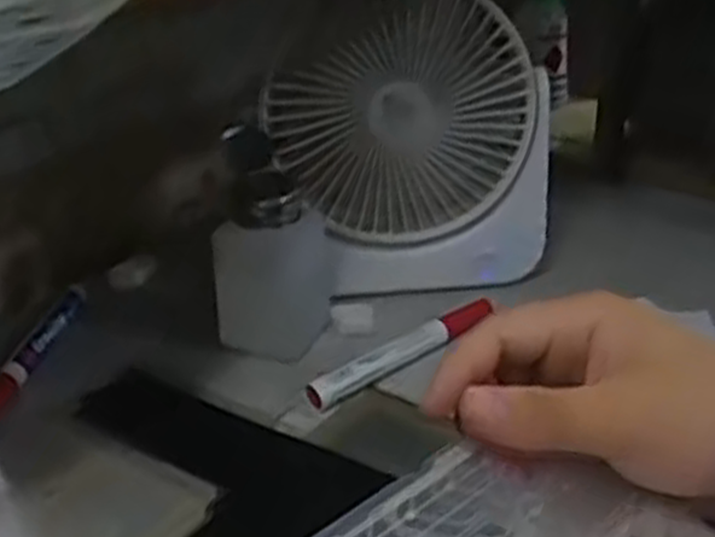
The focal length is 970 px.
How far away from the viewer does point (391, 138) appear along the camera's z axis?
1.966ft

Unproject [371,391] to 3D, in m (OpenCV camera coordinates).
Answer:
(0.008, 0.070, 0.551)

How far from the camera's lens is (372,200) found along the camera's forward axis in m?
0.633

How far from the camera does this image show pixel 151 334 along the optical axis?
24.02 inches

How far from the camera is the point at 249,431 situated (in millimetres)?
526

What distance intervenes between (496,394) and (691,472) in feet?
0.244

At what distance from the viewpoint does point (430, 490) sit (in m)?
0.324

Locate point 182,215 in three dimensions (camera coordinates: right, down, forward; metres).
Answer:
(-0.144, -0.044, 0.803)

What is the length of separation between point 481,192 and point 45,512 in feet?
1.063

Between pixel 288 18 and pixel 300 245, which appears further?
pixel 300 245

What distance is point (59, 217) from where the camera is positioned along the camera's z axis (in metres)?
0.683

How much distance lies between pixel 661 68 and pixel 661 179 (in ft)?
0.327

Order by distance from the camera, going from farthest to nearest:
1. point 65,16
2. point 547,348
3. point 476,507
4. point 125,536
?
1. point 125,536
2. point 547,348
3. point 476,507
4. point 65,16

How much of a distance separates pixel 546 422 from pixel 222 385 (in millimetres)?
268

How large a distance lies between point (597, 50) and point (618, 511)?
2.141ft

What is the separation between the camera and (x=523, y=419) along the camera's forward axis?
0.333 m

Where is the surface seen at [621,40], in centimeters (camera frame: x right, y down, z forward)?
(23.7, -20.5, 86.5)

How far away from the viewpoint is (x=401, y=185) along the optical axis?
621 millimetres

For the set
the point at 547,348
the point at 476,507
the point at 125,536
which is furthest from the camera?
the point at 125,536

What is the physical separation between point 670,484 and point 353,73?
1.012 ft

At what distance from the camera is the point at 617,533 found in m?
0.331

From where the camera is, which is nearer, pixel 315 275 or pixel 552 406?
pixel 552 406

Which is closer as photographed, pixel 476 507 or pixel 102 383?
pixel 476 507
